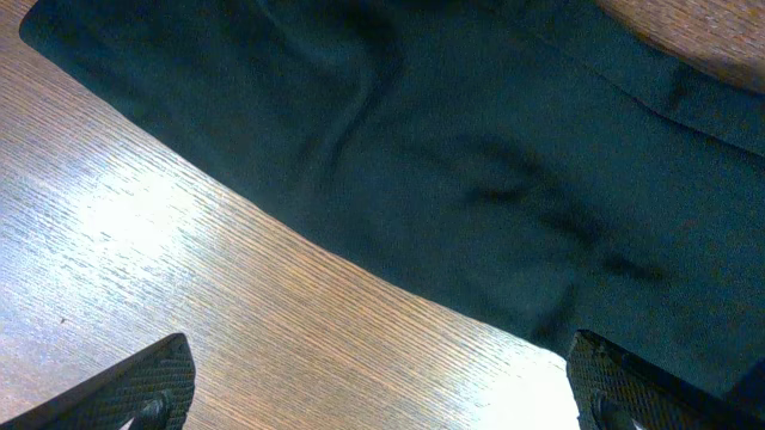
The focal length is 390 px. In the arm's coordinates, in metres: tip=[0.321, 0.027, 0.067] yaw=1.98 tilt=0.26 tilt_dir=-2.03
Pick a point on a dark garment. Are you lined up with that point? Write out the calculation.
Dark garment: pixel (493, 149)
Where the gripper would land: (411, 249)
Gap right in the image ~ 0.031 m
Gap up in the image ~ 0.043 m
Image right, in the arm's axes = (cos(yaw), sin(yaw)) = (cos(1.98), sin(1.98)) = (-0.398, 0.917)
Image up, in the arm's axes = (-sin(yaw), cos(yaw)) = (-0.917, -0.398)
Move = gap right * image right + gap up * image up = 0.031 * (-0.398, 0.917) + 0.043 * (-0.917, -0.398) = (-0.052, 0.011) m
Target = tip + move = (0.321, 0.027) + (-0.052, 0.011) = (0.269, 0.038) m
Length of the move = sqrt((-0.052)**2 + 0.011**2) = 0.053 m
Lined up (within 0.02 m)? 0.053 >= 0.02, so no
